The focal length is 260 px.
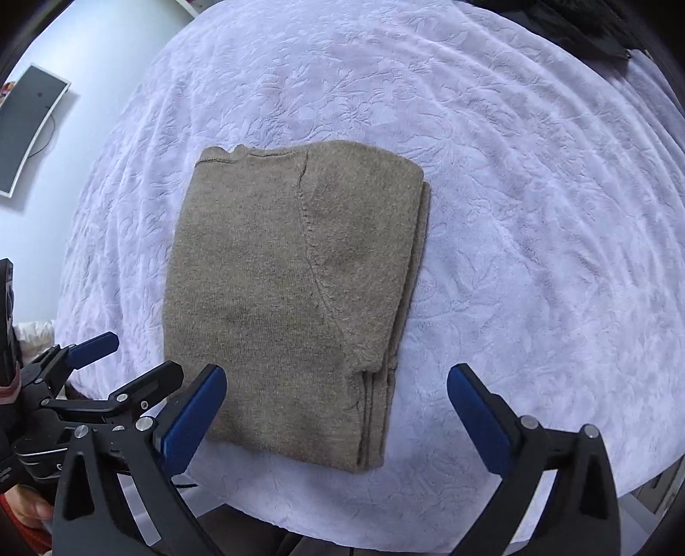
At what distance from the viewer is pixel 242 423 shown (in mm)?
176

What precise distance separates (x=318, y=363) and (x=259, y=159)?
0.19 m

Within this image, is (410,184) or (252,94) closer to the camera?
(410,184)

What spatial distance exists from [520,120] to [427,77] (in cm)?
11.2

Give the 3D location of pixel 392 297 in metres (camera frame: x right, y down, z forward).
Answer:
(0.036, 0.005, 0.167)

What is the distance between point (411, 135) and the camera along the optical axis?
0.674ft

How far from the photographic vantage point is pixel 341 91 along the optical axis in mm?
233

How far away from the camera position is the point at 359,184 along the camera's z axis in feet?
0.61

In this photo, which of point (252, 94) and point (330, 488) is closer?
point (330, 488)

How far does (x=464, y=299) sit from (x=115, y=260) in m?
0.45

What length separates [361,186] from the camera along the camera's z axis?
0.604ft

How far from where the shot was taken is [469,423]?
8.4 cm

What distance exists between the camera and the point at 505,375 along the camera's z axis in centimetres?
15.5

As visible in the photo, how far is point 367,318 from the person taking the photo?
6.59 inches

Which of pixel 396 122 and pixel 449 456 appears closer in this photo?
pixel 449 456

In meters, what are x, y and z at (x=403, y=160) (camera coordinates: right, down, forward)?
(0.052, -0.101, 0.182)

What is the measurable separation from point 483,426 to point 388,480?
135mm

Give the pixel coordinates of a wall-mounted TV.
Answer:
(30,124)
